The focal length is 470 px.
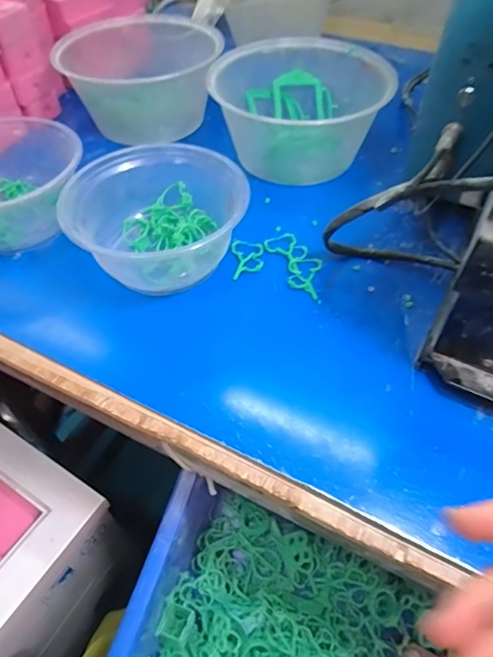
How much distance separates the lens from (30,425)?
104.5 centimetres

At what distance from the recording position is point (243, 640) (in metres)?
0.33

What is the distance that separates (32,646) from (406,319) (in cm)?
42.9

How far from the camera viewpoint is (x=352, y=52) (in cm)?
45.7

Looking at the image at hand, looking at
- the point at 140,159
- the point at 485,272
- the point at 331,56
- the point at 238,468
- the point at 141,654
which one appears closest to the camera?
the point at 485,272

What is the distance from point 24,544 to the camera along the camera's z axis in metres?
0.40

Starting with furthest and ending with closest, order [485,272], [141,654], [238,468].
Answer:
[141,654] > [238,468] > [485,272]

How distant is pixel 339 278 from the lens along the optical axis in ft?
1.21

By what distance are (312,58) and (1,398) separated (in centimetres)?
90.8

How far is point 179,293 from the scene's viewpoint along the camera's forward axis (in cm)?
36.6

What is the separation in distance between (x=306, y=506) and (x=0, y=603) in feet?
0.91

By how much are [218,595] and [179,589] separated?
3.0cm

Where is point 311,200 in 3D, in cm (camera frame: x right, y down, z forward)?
(6.0, -11.9, 43.5)

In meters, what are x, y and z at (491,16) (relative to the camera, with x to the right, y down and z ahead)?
(0.155, -0.197, 0.297)

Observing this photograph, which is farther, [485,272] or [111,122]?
[111,122]

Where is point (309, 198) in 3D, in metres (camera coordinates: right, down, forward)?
(0.058, -0.121, 0.437)

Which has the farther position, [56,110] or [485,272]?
[56,110]

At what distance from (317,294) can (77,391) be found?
0.18 m

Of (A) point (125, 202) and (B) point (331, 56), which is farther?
(B) point (331, 56)

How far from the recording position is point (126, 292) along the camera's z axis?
0.37 m

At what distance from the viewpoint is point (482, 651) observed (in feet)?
0.56

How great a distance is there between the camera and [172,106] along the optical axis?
468 millimetres

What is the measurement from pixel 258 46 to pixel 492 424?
1.340ft
